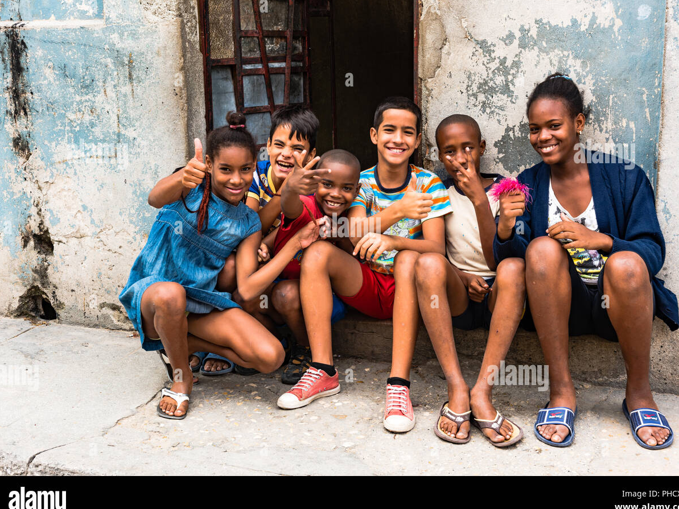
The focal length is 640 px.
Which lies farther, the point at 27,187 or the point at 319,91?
the point at 319,91

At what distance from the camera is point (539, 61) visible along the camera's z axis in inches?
110

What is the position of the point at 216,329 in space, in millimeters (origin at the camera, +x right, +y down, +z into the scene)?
(-521, 319, 2716)

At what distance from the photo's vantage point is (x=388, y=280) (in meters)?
2.81

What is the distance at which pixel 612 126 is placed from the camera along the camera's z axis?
269 centimetres

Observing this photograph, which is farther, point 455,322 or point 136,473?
point 455,322

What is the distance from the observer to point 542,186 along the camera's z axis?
103 inches

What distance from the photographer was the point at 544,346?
238 cm

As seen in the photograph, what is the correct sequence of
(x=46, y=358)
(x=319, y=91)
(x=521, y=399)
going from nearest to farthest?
(x=521, y=399), (x=46, y=358), (x=319, y=91)

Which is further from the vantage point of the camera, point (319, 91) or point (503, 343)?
point (319, 91)

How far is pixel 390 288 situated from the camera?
280cm

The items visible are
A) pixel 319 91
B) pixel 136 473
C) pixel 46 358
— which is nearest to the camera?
pixel 136 473

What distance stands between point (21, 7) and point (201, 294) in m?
2.14

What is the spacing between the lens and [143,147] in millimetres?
3422

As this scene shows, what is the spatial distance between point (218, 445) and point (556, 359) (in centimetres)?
129

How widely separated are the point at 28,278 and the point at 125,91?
1255 mm

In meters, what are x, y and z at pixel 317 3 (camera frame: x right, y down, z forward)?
(-0.17, -1.89, 4.80)

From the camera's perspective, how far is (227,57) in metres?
3.48

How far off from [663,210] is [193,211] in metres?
1.96

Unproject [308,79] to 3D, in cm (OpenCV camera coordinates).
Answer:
(-18, -102, 372)

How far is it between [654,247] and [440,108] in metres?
1.16

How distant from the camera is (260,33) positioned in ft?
11.2
